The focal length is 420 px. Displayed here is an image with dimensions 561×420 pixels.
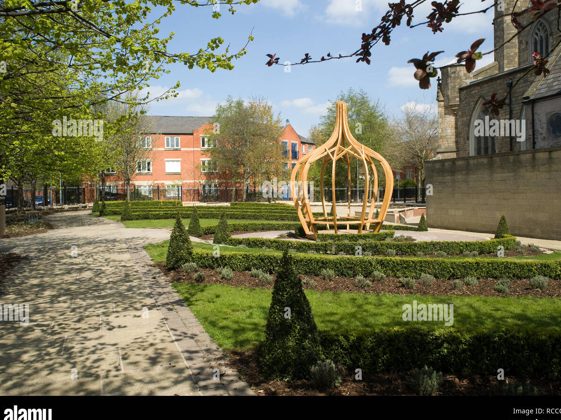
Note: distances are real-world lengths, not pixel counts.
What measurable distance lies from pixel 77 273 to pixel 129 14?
6454 millimetres

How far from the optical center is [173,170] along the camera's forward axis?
52416 millimetres

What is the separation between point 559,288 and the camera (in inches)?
334

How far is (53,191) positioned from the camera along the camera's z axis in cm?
4466

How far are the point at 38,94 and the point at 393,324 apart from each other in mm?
10542

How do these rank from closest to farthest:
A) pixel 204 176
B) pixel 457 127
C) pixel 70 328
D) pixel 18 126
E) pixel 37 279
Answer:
pixel 70 328 < pixel 37 279 < pixel 18 126 < pixel 457 127 < pixel 204 176

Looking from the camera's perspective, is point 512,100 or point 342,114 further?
point 512,100

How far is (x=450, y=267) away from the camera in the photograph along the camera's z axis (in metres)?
9.32

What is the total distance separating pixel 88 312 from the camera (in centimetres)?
736

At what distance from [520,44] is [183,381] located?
2994cm

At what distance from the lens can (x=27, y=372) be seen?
4.99 metres

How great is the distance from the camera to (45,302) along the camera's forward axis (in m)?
8.05

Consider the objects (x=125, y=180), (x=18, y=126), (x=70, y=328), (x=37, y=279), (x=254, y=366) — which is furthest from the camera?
(x=125, y=180)

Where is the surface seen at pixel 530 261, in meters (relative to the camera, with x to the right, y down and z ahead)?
(5.64, 1.17, 9.23)

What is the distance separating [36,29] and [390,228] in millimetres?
14681

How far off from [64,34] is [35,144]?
26.4 feet

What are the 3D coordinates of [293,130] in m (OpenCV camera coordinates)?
(1.87, -11.67, 61.15)

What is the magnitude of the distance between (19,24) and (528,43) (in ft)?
92.0

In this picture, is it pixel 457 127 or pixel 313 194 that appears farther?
pixel 313 194

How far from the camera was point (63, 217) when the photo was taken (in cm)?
2895

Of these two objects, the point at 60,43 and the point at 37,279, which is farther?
the point at 37,279

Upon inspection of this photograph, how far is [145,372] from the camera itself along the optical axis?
16.1 ft

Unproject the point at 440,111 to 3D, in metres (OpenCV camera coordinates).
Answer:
(11.24, -6.88, 28.92)
